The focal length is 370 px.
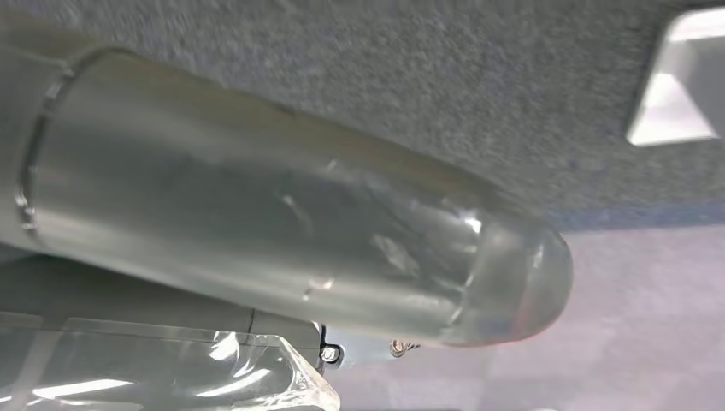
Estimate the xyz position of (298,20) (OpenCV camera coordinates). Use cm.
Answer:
(-14.8, -44.7, 86.2)

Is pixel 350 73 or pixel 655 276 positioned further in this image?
pixel 655 276

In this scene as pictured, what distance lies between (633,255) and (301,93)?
129.2 centimetres

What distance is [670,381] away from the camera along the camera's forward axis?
6.228 feet

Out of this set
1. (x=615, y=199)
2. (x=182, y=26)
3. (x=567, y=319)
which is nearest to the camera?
(x=182, y=26)

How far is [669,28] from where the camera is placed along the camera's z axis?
0.83 metres

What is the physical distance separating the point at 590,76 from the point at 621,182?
390mm

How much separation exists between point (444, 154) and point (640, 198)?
0.66 m

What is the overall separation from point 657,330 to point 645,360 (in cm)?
25.6

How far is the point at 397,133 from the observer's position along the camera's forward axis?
3.410ft

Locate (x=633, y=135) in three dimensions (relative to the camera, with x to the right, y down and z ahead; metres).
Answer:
(0.742, -0.202, 0.992)

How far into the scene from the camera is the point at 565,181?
1.13 meters

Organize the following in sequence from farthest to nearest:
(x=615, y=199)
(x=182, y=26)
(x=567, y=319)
(x=567, y=319) → (x=615, y=199) → (x=182, y=26)

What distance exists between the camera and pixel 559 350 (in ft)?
5.65

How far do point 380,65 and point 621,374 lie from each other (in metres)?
1.98

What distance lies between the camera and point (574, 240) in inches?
50.54

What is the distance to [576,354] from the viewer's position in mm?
1737

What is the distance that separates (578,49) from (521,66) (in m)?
0.13

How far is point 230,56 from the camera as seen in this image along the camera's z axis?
0.92m

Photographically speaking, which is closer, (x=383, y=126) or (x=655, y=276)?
(x=383, y=126)

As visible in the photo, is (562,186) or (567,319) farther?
(567,319)

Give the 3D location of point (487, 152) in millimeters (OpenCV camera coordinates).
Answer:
(368, -167, 1071)

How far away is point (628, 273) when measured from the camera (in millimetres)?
1386
